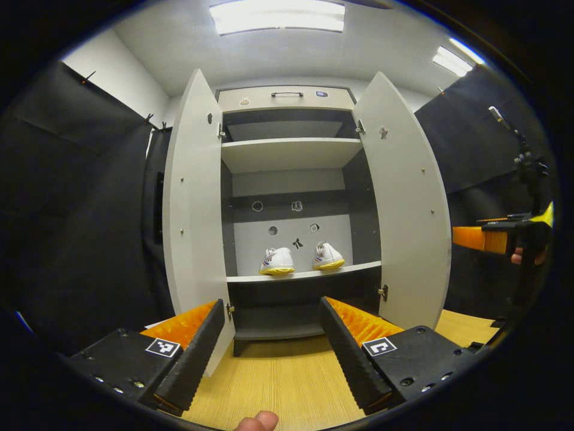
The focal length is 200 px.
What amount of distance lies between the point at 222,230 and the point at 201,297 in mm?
276

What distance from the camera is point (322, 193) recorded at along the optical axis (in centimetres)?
78.9

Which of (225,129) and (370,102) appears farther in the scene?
(225,129)

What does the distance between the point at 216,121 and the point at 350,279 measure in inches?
34.16

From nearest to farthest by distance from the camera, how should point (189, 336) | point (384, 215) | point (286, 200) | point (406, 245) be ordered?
point (189, 336), point (406, 245), point (384, 215), point (286, 200)

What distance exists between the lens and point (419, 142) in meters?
0.32

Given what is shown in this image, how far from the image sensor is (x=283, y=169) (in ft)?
2.59

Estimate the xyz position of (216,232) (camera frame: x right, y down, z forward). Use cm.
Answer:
(-18.7, 5.2, 48.5)

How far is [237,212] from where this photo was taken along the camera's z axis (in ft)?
2.50

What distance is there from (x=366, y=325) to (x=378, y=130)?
21.98 inches

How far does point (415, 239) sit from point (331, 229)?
1.397 feet

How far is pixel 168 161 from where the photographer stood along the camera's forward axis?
257 millimetres

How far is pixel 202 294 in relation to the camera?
0.33 metres

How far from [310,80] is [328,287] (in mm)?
2352

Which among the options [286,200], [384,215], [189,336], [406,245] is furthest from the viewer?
[286,200]

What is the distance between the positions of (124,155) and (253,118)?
785 mm

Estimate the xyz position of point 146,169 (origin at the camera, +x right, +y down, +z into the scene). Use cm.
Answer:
(-93.5, -36.0, 99.0)

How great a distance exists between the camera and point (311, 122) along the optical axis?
0.68 meters

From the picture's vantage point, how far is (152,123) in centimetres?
95.1

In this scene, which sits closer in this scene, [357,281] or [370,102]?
[370,102]

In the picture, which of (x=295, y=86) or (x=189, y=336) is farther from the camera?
(x=295, y=86)

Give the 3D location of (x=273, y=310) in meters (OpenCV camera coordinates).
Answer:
(-0.050, 0.432, 0.680)

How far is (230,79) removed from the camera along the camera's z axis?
1516mm
